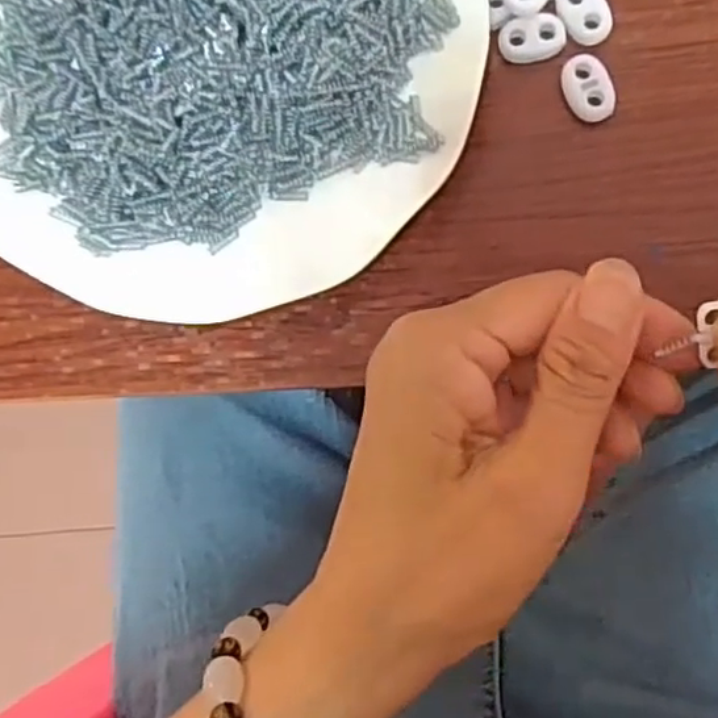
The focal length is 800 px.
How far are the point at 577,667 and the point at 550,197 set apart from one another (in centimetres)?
23.7

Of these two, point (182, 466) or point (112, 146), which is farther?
point (182, 466)

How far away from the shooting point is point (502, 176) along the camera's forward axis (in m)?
0.268

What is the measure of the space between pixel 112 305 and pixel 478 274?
11.9 centimetres

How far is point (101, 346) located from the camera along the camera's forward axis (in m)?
0.293

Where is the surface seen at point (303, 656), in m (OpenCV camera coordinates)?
(-0.013, 0.075, 0.208)

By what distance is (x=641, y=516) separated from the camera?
1.307 feet

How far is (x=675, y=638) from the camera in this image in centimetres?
37.2

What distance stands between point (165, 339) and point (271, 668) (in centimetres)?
12.3

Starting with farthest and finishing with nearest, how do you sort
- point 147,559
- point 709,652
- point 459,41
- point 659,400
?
1. point 147,559
2. point 709,652
3. point 459,41
4. point 659,400

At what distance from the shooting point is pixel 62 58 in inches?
11.08

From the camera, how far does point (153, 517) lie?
0.427 m

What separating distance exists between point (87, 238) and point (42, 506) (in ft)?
2.570

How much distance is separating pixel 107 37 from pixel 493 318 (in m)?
0.174

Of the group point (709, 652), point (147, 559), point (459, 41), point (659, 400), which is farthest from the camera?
point (147, 559)

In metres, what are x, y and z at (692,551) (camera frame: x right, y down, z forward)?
(0.165, 0.095, 0.383)

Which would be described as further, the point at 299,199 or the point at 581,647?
the point at 581,647

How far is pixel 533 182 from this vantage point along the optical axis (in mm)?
267

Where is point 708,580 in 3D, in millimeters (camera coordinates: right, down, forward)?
(170, 108, 376)

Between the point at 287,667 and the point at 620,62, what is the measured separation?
0.704 ft

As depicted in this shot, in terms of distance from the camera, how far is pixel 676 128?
0.260m

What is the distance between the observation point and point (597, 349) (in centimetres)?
18.9

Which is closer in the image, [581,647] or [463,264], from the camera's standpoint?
[463,264]
